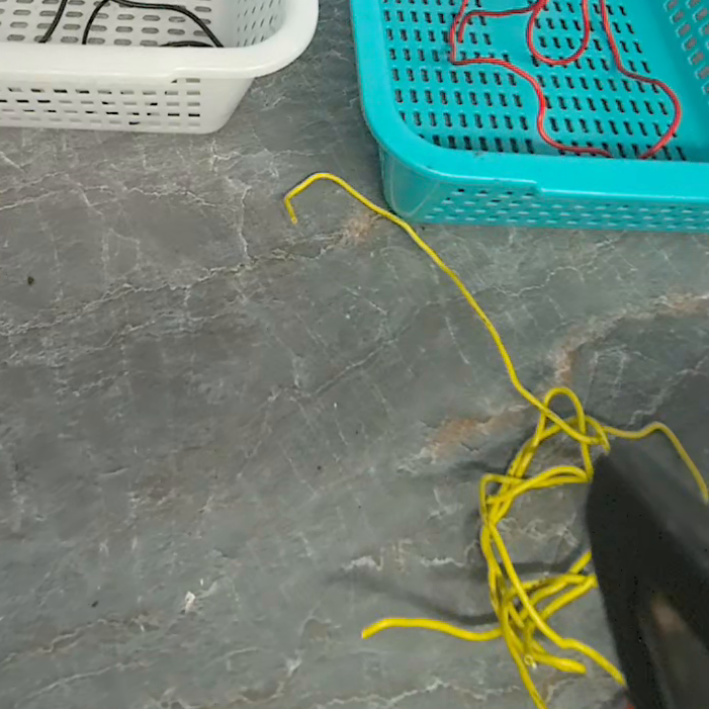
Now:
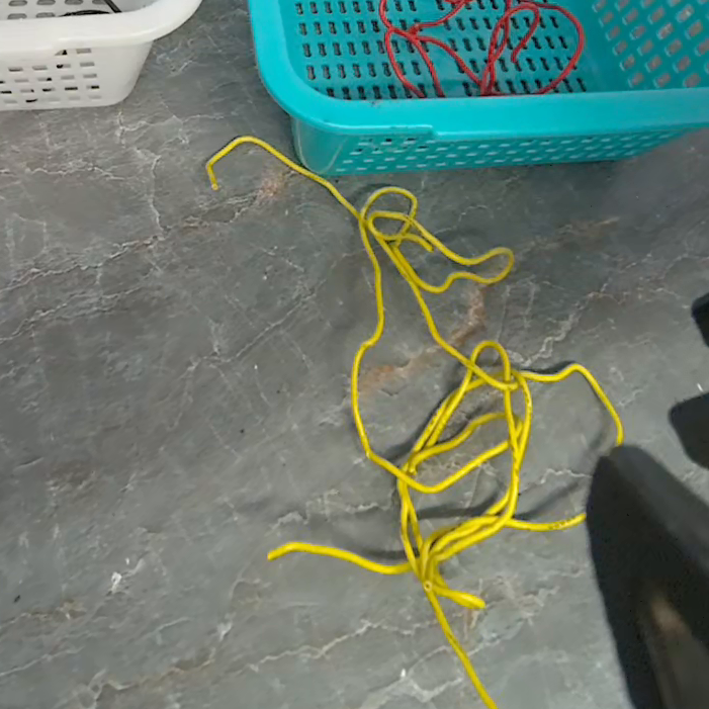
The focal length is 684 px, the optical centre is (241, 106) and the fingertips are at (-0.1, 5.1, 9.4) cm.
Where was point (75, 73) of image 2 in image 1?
[180, 100]
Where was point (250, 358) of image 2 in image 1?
[330, 395]
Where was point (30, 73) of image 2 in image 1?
[139, 97]
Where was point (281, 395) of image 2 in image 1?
[359, 437]
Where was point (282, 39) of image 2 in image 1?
[383, 83]
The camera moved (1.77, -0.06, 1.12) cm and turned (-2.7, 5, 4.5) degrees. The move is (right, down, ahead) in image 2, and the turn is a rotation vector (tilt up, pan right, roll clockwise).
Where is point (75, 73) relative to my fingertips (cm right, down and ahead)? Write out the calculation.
In image 1: (180, 100)
Lens distortion: small
Corrected for the turn = (180, 100) rotated by (2.7, -5, -4.5) degrees = (118, 75)
Disparity in x = 118 - 75 = 43 px
Pixels from centre = 118 - 241 = -123 px
Depth = (focal length * move right - pixels from centre * move ahead) / disparity = (684 * 1.77 - (-123) * 1.12) / 43 = (1210.68 - (-137.76)) / 43 = 1348.44 / 43 = 31.4 cm
Right of the camera = (x - centre x) * depth / focal length = (75 - 241) * 31.4 / 684 = -7.6 cm
Down from the camera = (y - centre y) * depth / focal length = (73 - 106) * 31.4 / 684 = -1.5 cm
Offset = (right, down, depth) - fingertips = (-7.6, -1.5, 31.4) - (-0.1, 5.1, 9.4) = (-7.5, -6.6, 22.0) cm
Between the fingers? no
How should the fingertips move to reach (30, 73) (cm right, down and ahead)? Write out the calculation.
In image 1: (139, 97)
Lens distortion: small
Corrected for the turn = (139, 97) rotated by (2.7, -5, -4.5) degrees = (75, 75)
Disparity in x = 75 - 30 = 45 px
Pixels from centre = 75 - 241 = -166 px
Depth = (focal length * move right - pixels from centre * move ahead) / disparity = (684 * 1.77 - (-166) * 1.12) / 45 = (1210.68 - (-185.92)) / 45 = 1396.6 / 45 = 31.0 cm
Right of the camera = (x - centre x) * depth / focal length = (30 - 241) * 31.0 / 684 = -9.6 cm
Down from the camera = (y - centre y) * depth / focal length = (73 - 106) * 31.0 / 684 = -1.5 cm
Offset = (right, down, depth) - fingertips = (-9.6, -1.5, 31.0) - (-0.1, 5.1, 9.4) = (-9.5, -6.6, 21.6) cm
Between the fingers? no
